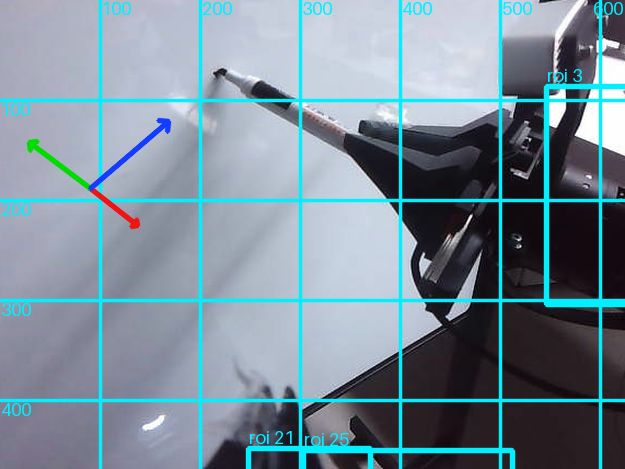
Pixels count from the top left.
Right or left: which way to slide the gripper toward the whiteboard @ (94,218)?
left
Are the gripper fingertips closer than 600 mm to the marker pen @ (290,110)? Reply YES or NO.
YES
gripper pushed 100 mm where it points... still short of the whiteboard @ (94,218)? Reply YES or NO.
YES
